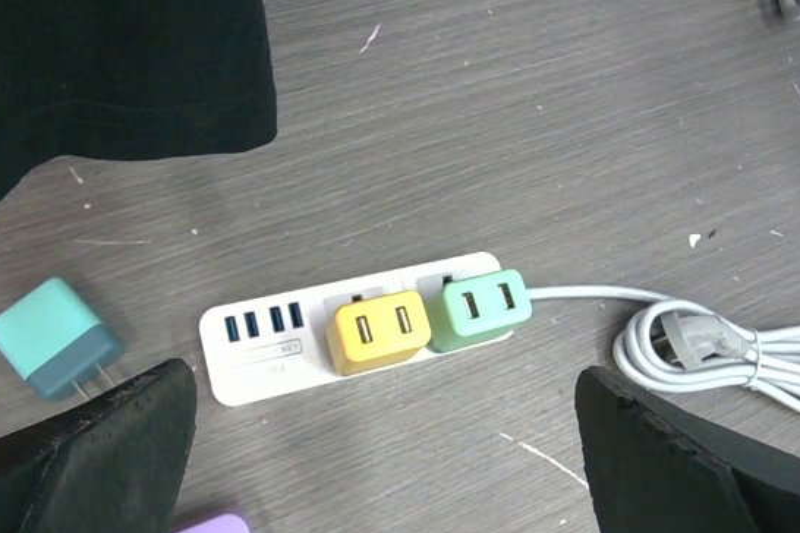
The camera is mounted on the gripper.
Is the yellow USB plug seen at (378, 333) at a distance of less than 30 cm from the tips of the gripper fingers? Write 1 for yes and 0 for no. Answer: 1
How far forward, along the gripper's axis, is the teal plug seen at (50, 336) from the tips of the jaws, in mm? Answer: 90 mm
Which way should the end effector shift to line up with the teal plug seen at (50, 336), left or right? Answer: Left
